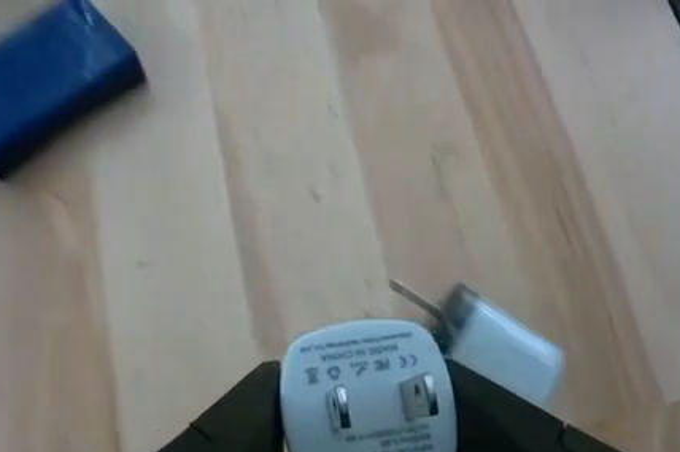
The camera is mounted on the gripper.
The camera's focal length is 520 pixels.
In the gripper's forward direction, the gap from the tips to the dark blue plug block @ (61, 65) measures 8.0 centimeters.
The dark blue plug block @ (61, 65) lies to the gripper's left.
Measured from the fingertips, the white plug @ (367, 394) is 2.3 centimeters away.
